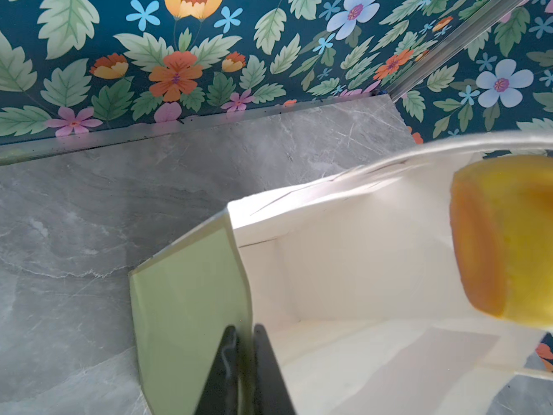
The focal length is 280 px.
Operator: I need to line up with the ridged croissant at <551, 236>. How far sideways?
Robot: Right 100mm
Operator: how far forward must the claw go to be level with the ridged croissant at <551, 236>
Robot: ~11mm
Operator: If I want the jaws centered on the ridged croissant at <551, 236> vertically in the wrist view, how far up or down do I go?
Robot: Up 32mm
